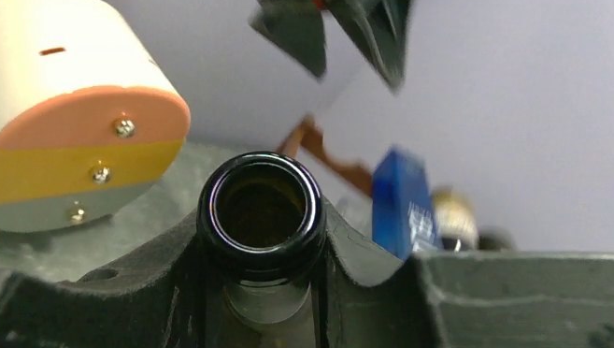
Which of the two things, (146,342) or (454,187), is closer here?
(146,342)

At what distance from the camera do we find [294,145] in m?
0.535

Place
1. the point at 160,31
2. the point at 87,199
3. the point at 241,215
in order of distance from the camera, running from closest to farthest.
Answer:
the point at 241,215 → the point at 87,199 → the point at 160,31

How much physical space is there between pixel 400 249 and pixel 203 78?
0.490m

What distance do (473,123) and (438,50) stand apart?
0.169 metres

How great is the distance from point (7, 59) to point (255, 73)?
0.475m

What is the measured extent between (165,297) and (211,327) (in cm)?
4.8

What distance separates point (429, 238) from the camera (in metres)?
0.453

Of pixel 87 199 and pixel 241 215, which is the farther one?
pixel 87 199

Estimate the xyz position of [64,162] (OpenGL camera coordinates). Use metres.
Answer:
(-0.248, 0.012, -0.401)

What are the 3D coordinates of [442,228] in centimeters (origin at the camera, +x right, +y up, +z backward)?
(17.8, -7.1, -54.8)

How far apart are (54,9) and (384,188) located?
437 mm

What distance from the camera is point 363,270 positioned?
0.078m

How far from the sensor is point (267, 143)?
0.989 metres

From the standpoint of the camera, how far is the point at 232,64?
736 millimetres

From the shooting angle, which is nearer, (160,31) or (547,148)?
(160,31)

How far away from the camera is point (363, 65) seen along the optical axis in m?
0.923

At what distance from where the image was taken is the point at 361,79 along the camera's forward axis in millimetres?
922

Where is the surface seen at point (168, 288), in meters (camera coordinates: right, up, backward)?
(-0.025, -0.020, -0.072)

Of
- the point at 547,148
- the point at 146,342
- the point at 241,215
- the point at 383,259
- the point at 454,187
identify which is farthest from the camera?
the point at 454,187

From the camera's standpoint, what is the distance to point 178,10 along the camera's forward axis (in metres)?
0.601

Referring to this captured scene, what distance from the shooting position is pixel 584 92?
0.644 metres

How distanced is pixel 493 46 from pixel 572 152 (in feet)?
0.752
